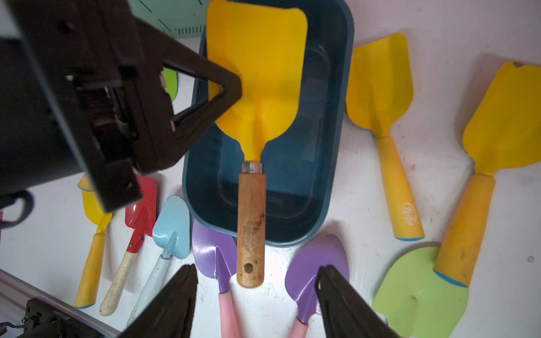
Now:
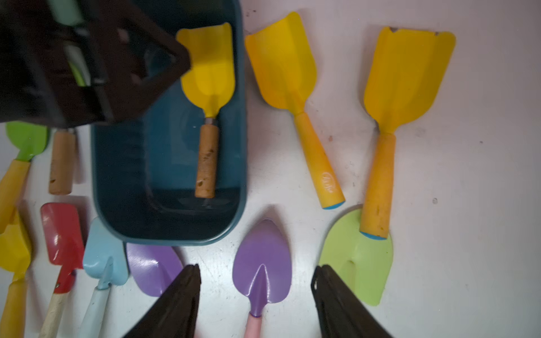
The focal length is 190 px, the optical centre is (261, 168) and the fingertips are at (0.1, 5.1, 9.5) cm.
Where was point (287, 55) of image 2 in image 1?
[380, 76]
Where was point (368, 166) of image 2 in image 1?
[452, 204]
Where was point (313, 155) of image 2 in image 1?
[393, 181]
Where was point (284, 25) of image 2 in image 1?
[384, 45]
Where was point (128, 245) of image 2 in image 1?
[194, 225]
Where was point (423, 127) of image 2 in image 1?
[531, 175]
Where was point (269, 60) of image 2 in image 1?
[361, 78]
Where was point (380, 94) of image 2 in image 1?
[485, 131]
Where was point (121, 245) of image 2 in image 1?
[188, 224]
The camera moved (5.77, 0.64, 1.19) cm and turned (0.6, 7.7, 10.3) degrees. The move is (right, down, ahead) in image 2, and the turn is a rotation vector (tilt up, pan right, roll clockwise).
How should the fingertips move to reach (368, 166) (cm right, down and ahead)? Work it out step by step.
In image 1: (452, 204)
Lens distortion: small
With the camera's turn undone = (452, 204) rotated by (-0.6, -7.7, -10.3) degrees = (410, 173)
Parallax in x = 410 - 368 = 42 px
Pixels from centre = 410 - 261 = 149 px
Depth = (focal length * move right - pixels from centre * move ahead) / parallax = (190 * 5.77 - 149 * 1.19) / 42 = (1096.3 - 177.31) / 42 = 918.99 / 42 = 21.9 cm
Right of the camera = (x - centre x) * depth / focal length = (368 - 261) * 21.9 / 190 = 12.3 cm
Down from the camera = (y - centre y) * depth / focal length = (166 - 168) * 21.9 / 190 = -0.2 cm
From the fingertips = (right, down, depth) - fingertips = (12.3, -0.2, 21.9) - (0.1, 5.1, 9.5) = (12.2, -5.3, 12.4) cm
Between the fingers? no
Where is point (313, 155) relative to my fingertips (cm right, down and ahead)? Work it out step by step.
In image 1: (393, 181)
Lens distortion: small
With the camera's turn undone = (393, 181) rotated by (-0.6, -7.7, -10.3) degrees = (359, 162)
Parallax in x = 359 - 313 = 46 px
Pixels from centre = 359 - 261 = 98 px
Depth = (focal length * move right - pixels from centre * move ahead) / parallax = (190 * 5.77 - 98 * 1.19) / 46 = (1096.3 - 116.62) / 46 = 979.68 / 46 = 21.3 cm
Right of the camera = (x - centre x) * depth / focal length = (313 - 261) * 21.3 / 190 = 5.8 cm
Down from the camera = (y - centre y) * depth / focal length = (155 - 168) * 21.3 / 190 = -1.5 cm
From the fingertips = (right, down, depth) - fingertips = (5.8, -1.5, 21.3) - (0.1, 5.1, 9.5) = (5.7, -6.6, 11.8) cm
Between the fingers? no
